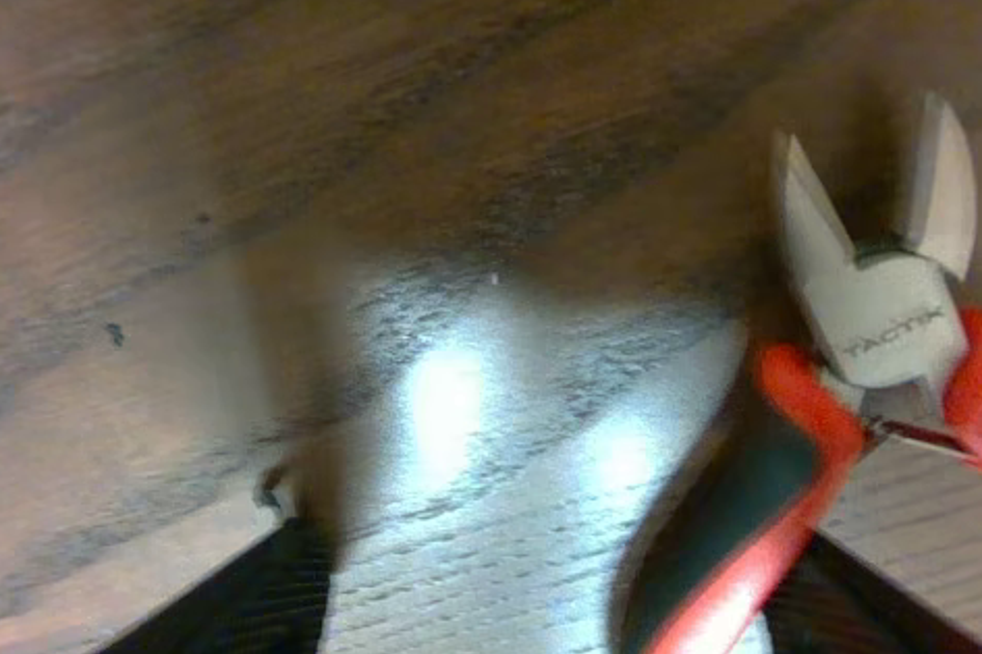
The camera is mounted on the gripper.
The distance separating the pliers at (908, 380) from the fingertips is 5 centimetres.
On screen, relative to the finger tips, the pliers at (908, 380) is higher.
